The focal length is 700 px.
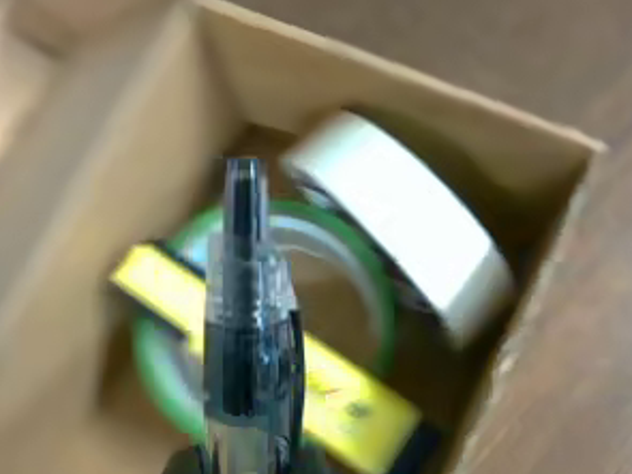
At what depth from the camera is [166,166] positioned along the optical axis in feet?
0.84

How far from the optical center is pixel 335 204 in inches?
8.92

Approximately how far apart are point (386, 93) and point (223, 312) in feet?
0.51

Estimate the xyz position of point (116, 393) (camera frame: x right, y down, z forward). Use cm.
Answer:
(-8.6, 6.7, 29.2)

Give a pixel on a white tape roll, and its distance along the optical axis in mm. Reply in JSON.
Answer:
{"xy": [397, 215], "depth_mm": 214}

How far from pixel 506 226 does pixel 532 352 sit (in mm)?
60

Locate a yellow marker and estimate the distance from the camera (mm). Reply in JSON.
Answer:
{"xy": [343, 412], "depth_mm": 224}

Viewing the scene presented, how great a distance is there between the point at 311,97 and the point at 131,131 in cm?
6.6

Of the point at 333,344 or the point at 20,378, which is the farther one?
the point at 333,344

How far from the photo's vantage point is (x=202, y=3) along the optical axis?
228mm

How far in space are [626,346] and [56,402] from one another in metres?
0.22

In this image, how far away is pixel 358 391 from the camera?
22.5cm

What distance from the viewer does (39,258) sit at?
21.9 cm

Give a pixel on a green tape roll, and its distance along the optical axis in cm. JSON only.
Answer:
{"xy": [153, 361], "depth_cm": 25.5}

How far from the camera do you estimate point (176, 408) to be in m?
0.26

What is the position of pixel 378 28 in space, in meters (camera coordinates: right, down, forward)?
(0.028, -0.098, 0.330)

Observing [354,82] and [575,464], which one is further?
[575,464]

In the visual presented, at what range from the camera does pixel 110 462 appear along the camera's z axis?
0.29 m

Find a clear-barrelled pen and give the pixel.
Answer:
(247, 333)

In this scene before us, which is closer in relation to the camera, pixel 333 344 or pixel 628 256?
pixel 333 344

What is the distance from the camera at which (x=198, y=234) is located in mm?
266
